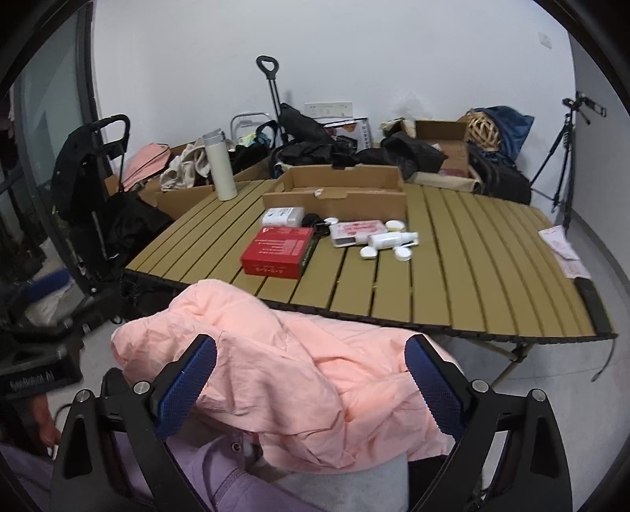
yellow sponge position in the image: No yellow sponge in this image.
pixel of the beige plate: Not visible.
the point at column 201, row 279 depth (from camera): 42.2 centimeters.
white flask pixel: column 221, row 166
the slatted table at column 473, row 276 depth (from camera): 34.9 centimeters.
